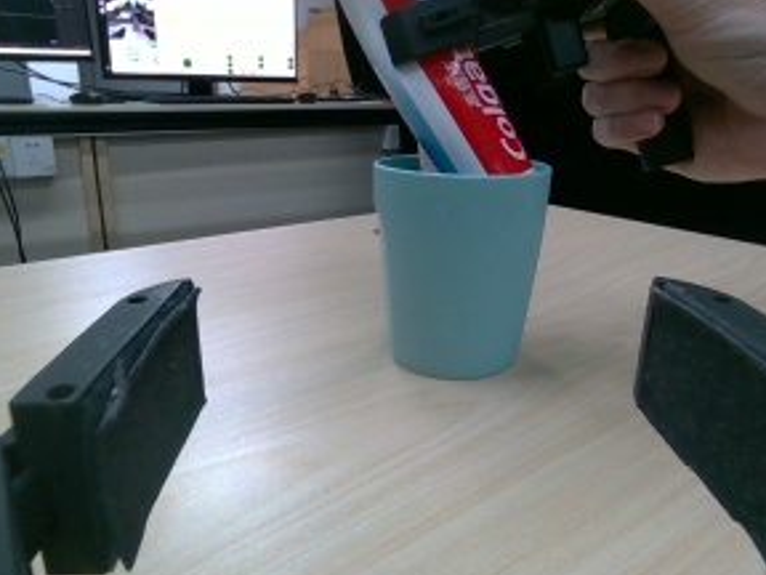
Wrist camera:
would the cup near (x=461, y=222) be more than 90 mm across
a. No b. Yes
a

